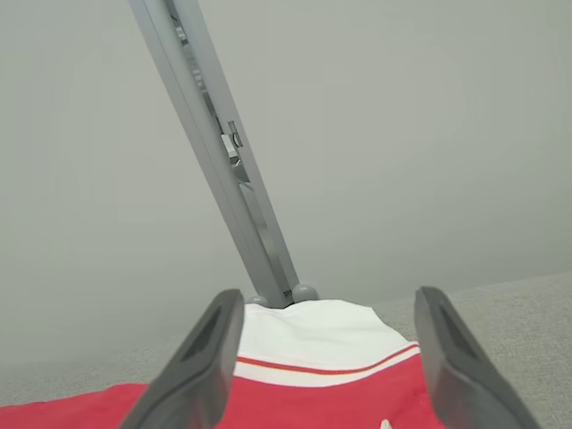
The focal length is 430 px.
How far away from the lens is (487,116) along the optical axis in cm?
50.9

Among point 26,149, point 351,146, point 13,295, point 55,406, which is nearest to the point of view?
point 55,406

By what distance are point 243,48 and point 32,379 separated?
43.4cm

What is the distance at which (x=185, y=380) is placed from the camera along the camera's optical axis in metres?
0.08

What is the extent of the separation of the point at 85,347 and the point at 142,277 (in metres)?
0.23

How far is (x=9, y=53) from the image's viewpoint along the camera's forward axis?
0.61 meters

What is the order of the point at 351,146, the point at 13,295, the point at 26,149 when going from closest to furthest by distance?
the point at 351,146
the point at 26,149
the point at 13,295

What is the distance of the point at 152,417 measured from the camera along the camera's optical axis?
0.235 feet

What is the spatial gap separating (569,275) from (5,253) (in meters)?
0.84

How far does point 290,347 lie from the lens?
0.976 feet

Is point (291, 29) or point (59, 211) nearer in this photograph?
point (291, 29)

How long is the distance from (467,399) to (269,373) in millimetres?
224

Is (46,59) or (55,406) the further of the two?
(46,59)

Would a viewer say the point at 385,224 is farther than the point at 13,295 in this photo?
No

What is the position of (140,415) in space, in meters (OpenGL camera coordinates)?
(-0.024, -0.033, -0.072)

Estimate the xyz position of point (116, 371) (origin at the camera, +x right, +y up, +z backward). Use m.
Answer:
(-0.152, -0.142, -0.393)

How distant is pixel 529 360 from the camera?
0.805 feet

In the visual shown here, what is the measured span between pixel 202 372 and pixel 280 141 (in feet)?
1.72

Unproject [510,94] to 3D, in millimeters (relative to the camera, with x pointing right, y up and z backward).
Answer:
(266, 143, -492)

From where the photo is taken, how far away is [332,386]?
10.25 inches

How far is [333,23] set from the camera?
51.1cm

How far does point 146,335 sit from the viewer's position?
78.6cm

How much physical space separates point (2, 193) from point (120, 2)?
379 mm
